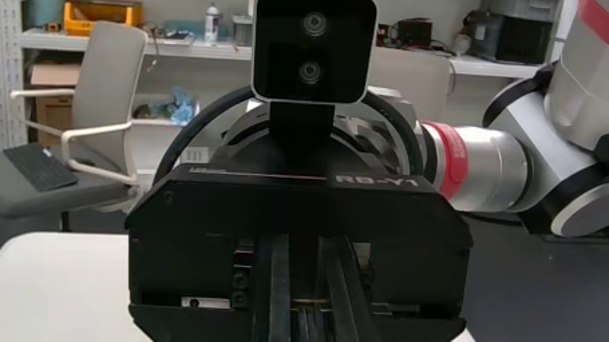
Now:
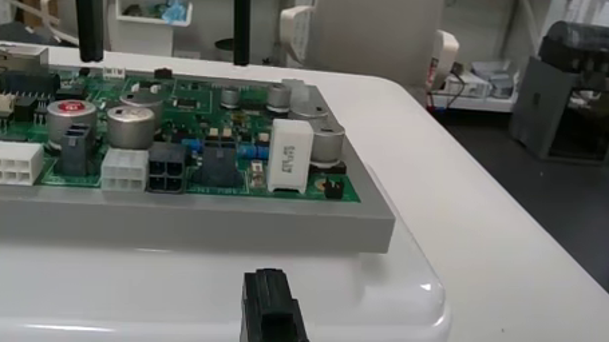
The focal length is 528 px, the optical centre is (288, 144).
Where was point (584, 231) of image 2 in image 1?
[595, 324]
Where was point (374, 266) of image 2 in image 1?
out of view
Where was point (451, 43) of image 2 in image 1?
hidden
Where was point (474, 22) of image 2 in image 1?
[471, 101]
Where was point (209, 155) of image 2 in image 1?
out of view
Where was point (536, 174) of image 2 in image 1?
[543, 258]
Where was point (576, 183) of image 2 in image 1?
[583, 266]
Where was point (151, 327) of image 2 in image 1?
out of view
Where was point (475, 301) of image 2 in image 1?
out of view
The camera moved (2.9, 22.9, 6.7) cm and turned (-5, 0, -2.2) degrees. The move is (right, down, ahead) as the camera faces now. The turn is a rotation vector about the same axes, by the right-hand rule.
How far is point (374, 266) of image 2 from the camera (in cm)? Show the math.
Match in image 1: out of view, so can't triangulate
Depth ≈ 20.6 cm
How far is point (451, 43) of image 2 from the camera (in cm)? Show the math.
Match in image 1: hidden, so can't triangulate
Depth ≈ 160.3 cm
